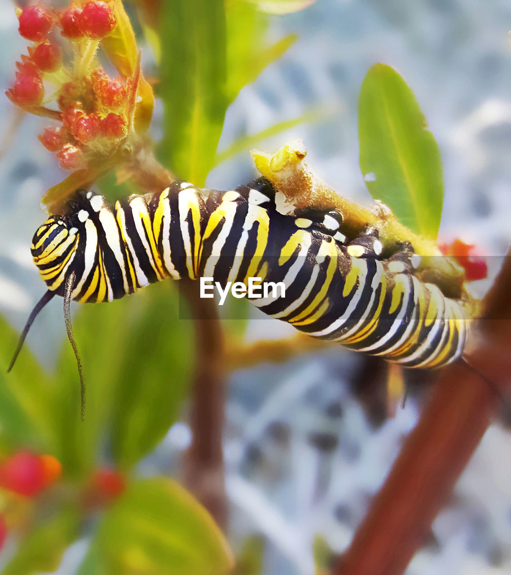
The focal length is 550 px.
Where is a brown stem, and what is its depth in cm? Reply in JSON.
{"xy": [206, 406], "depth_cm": 6.2}
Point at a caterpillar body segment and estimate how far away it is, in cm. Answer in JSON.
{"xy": [259, 250], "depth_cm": 5.0}
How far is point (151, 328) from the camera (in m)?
0.06
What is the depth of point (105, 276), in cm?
5.0
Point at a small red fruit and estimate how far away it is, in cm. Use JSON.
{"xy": [467, 258], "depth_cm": 5.8}
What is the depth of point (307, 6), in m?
0.06
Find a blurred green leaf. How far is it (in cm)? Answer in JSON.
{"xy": [151, 373], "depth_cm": 6.0}
